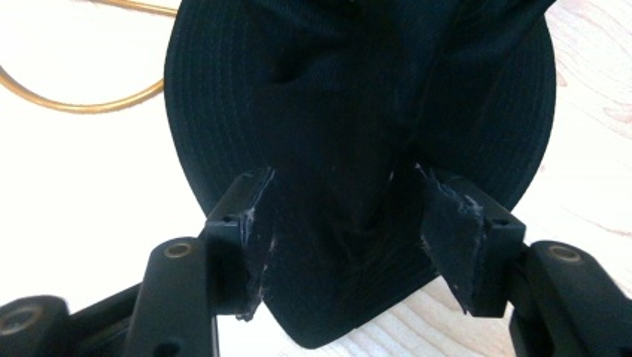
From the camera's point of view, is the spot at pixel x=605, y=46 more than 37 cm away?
No.

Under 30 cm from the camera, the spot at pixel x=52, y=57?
Yes.

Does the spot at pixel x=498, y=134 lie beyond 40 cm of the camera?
No.

